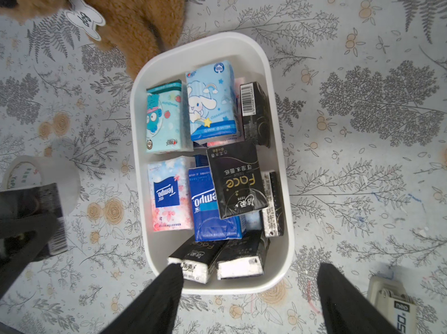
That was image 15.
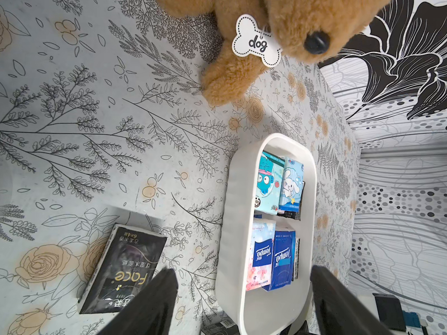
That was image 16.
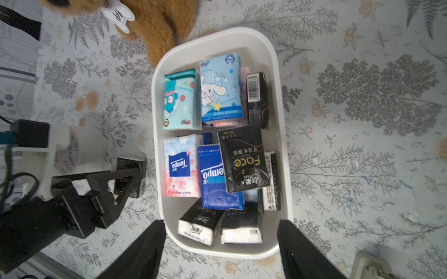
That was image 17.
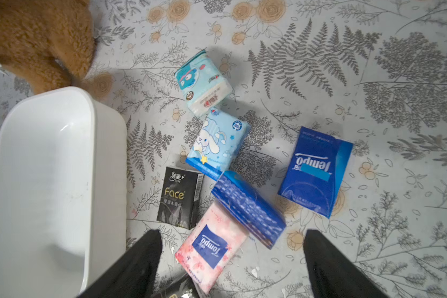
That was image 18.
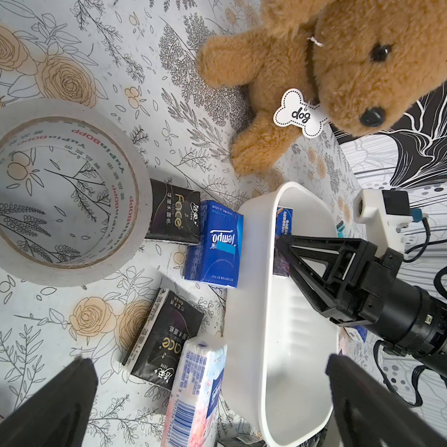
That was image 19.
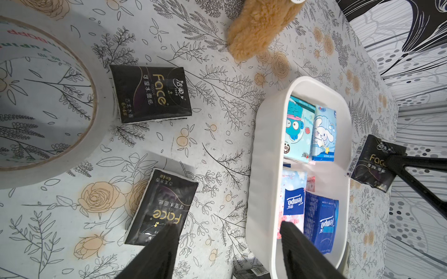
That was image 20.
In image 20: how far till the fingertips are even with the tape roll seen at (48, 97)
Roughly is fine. 0.07 metres
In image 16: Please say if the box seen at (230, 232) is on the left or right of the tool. left
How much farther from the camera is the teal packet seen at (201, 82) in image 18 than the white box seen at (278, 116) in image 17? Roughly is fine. 0.04 metres
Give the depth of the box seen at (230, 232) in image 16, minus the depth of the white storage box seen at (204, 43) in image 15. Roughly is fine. 0.05 metres
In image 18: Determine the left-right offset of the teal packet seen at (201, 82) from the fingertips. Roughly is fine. left by 0.04 metres
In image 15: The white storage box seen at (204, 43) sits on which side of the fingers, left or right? left
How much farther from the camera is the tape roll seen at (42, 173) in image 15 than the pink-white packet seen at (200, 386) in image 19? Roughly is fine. 0.08 metres
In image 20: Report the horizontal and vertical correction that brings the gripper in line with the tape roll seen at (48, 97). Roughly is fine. left by 0.14 metres / up by 0.06 metres
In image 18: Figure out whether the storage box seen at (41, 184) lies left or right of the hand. left
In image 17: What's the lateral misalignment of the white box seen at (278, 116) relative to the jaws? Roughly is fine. right by 0.06 metres
